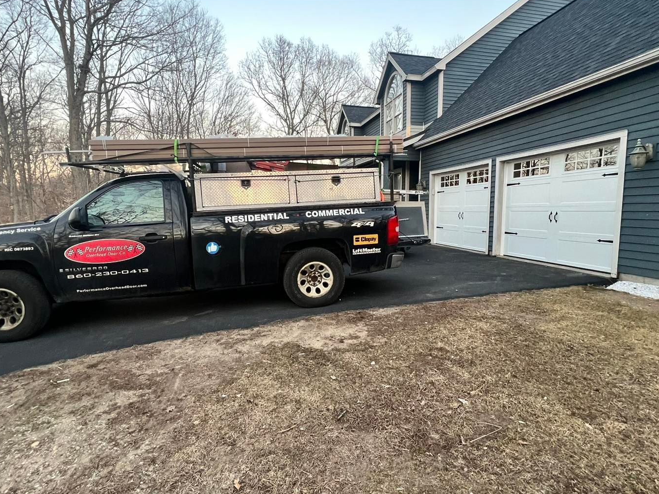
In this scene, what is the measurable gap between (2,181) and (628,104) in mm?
32486

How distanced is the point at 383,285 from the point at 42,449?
16.1ft

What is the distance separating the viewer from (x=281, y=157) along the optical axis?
4644 mm

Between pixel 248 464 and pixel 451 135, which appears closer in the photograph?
pixel 248 464

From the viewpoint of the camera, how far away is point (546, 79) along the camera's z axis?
7.88m

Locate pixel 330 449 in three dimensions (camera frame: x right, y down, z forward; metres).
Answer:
(0.01, 1.21, 2.10)

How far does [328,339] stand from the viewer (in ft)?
12.4

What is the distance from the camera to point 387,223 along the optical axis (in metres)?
4.94

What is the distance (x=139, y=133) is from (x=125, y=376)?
21.6 meters

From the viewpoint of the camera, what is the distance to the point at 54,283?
4040 millimetres

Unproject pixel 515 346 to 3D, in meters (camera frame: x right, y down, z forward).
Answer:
(1.84, 0.99, 3.47)

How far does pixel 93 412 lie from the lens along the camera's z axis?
100 inches

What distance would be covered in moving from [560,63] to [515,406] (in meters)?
8.47

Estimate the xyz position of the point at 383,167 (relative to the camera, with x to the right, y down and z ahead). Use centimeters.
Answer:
(239, -351, 1549)

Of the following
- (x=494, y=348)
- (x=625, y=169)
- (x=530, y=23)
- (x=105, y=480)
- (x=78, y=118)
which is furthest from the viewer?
(x=78, y=118)

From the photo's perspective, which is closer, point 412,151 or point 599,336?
point 599,336

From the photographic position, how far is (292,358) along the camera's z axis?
3321 millimetres

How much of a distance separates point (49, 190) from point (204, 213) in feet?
101

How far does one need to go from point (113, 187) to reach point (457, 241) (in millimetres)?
9152

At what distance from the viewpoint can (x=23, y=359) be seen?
3.51m

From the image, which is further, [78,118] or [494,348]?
[78,118]

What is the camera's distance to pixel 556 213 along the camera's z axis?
7.25 m

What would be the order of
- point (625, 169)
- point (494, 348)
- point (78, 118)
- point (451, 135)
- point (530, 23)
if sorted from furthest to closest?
point (78, 118) → point (530, 23) → point (451, 135) → point (625, 169) → point (494, 348)
